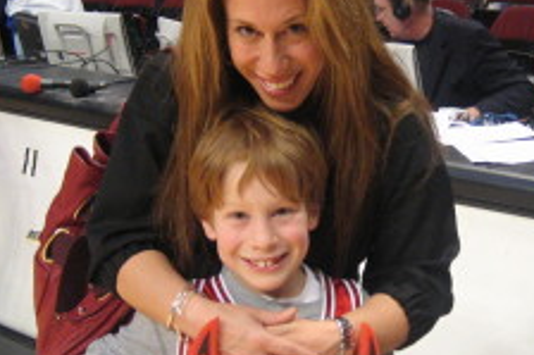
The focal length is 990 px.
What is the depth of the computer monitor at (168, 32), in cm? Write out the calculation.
Edge pixels: (165, 16), (165, 49)
True size ≈ 10.6 cm
Size in the image = 49 - 16 = 33 px
Distance = focal length * true size / size in the image = 990 * 10.6 / 33 = 318.0 cm
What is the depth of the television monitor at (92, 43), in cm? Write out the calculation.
Edge pixels: (41, 40), (129, 44)
True size ≈ 30.9 cm
Size in the image = sqrt((129 - 41)^2 + (44 - 40)^2) = 88 px
Distance = focal length * true size / size in the image = 990 * 30.9 / 88 = 347.6 cm
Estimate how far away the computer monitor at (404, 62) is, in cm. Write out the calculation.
Edge pixels: (386, 41), (419, 87)
True size ≈ 14.8 cm
Size in the image = sqrt((419 - 386)^2 + (87 - 41)^2) = 57 px
Distance = focal length * true size / size in the image = 990 * 14.8 / 57 = 257.1 cm
